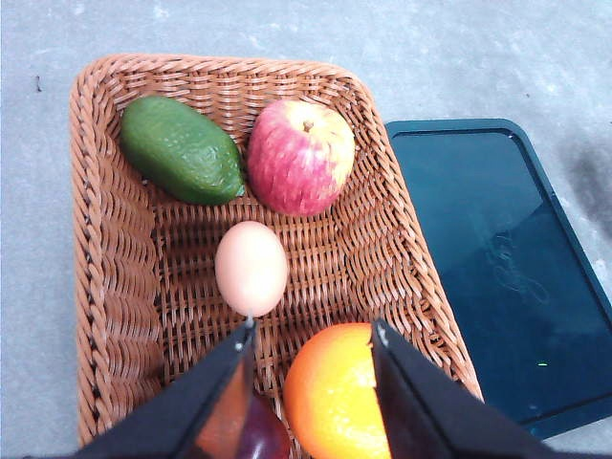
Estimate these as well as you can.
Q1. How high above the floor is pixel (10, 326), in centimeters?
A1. roughly 0.0 cm

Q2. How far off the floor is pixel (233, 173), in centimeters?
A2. roughly 4.9 cm

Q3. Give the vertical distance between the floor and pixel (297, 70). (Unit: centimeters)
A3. roughly 6.4 cm

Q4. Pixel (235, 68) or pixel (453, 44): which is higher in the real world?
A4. pixel (235, 68)

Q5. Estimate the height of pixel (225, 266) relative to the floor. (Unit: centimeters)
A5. roughly 4.5 cm

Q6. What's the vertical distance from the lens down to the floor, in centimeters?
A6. roughly 28.7 cm

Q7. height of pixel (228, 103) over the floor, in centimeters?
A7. roughly 3.8 cm

